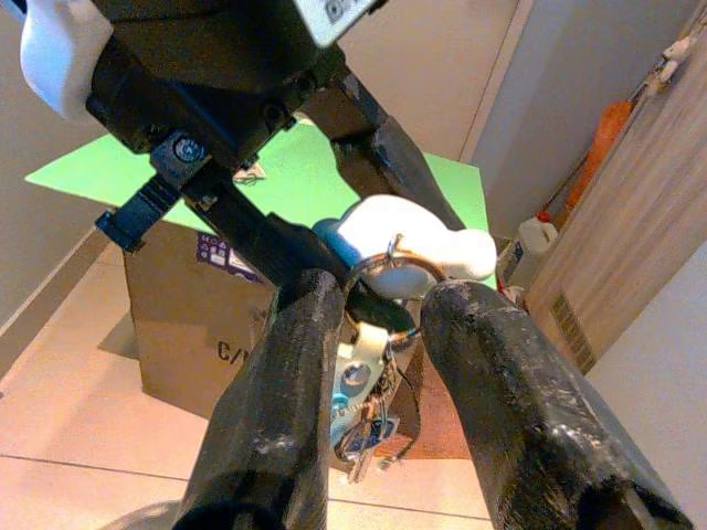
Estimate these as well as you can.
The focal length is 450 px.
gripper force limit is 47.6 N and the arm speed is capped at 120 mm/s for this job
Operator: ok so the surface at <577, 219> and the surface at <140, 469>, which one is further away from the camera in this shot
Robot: surface at <577, 219>
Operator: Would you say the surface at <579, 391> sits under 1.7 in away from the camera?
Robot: No
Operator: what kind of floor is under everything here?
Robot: it's a pale tiled floor with thin lines between the tiles.
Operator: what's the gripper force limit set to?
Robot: 47.6 N
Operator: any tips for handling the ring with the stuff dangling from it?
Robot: keep a firm grip on the ring and move slowly so the dangling bits don't swing or snag.
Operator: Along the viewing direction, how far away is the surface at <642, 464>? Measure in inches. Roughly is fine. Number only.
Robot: 2
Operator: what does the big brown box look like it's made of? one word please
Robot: cardboard
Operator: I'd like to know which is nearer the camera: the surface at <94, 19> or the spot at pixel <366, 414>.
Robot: surface at <94, 19>
